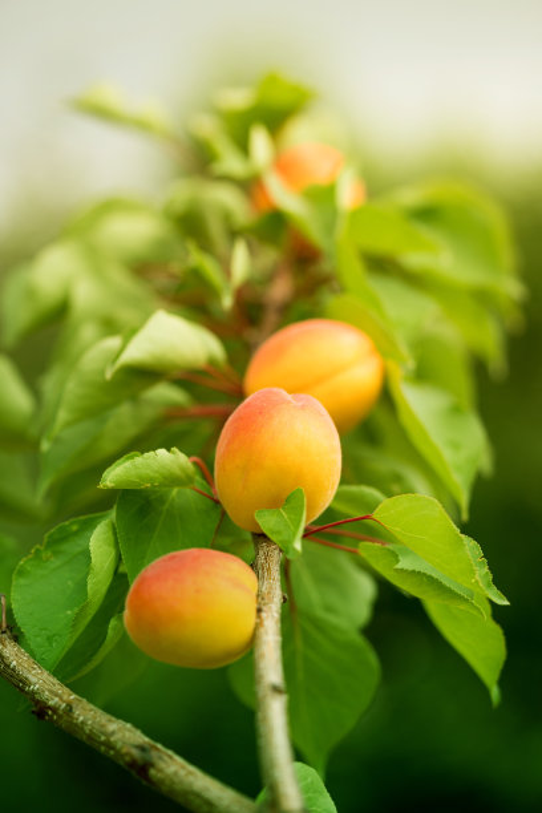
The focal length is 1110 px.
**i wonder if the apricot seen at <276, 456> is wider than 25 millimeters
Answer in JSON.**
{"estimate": true}

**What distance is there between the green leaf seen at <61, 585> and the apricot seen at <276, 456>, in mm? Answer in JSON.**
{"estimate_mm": 82}

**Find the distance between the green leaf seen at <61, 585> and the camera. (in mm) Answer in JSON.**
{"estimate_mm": 358}

